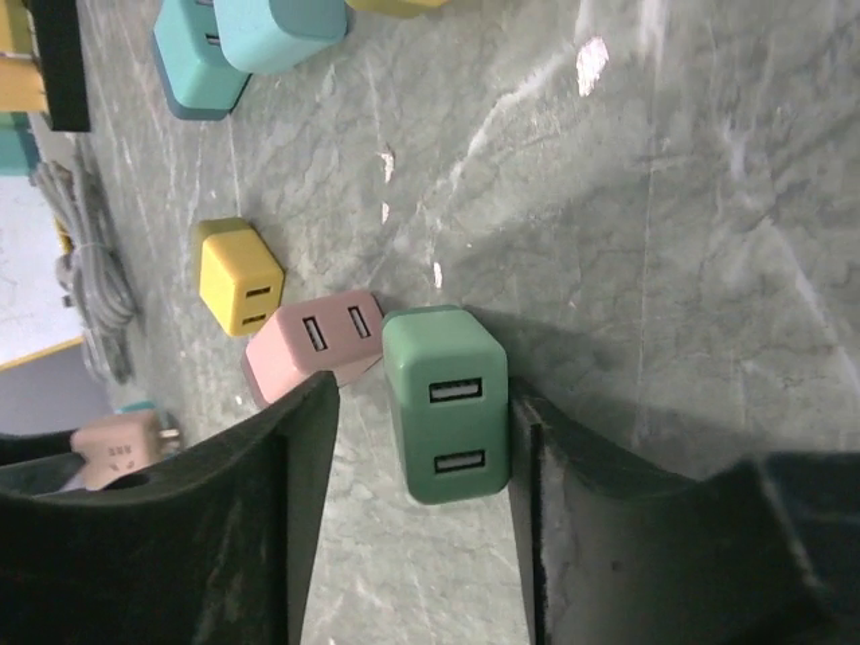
To protect a centred gripper from the yellow plug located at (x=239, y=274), on which side should a bumper pad go, left or right? Answer: left
To slide the yellow plug to the horizontal centre of the photo, which way should it move, right or left? Answer: right
